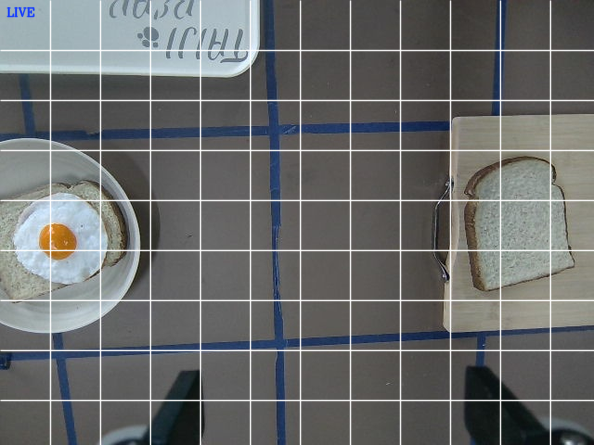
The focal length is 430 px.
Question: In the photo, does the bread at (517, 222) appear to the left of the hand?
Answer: no

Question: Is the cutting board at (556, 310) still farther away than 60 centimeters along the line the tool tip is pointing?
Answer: no

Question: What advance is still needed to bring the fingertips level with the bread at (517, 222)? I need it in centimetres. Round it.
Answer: about 30 centimeters

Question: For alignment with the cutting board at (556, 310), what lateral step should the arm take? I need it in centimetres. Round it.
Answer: right 28 centimeters

